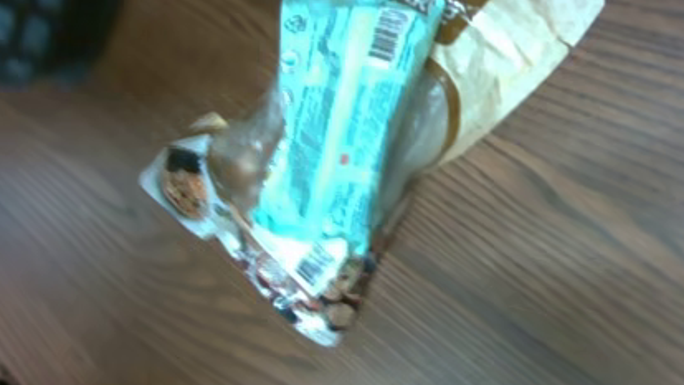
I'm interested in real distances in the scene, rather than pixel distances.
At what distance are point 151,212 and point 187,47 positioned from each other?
0.12m

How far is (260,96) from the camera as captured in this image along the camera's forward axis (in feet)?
1.12

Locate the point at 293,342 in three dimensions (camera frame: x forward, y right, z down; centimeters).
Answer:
(31.8, -2.9, 9.0)

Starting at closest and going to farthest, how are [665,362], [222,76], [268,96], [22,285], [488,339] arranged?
[665,362] < [488,339] < [268,96] < [222,76] < [22,285]

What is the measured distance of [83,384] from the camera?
0.41 metres

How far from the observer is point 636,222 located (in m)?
0.23

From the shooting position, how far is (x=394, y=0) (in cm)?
26.1

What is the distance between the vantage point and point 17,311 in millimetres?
458

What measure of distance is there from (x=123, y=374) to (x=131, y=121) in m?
0.18

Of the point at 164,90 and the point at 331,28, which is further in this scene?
the point at 164,90

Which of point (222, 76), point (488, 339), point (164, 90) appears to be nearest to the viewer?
point (488, 339)

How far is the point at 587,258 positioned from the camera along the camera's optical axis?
239 mm

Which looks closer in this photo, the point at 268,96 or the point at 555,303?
the point at 555,303

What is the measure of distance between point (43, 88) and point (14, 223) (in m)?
0.12

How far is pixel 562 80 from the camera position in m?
0.25

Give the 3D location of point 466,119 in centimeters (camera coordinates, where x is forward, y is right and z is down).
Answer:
(25.7, 6.0, -3.5)

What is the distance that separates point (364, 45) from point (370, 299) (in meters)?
0.13

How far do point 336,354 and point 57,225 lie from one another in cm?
26.5

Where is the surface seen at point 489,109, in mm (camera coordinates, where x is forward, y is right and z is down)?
(256, 72, -40)

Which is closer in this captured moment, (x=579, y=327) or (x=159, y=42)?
(x=579, y=327)

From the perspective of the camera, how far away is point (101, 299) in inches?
15.97

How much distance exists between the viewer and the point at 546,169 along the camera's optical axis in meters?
0.25

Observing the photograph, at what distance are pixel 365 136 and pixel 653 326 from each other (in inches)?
6.02
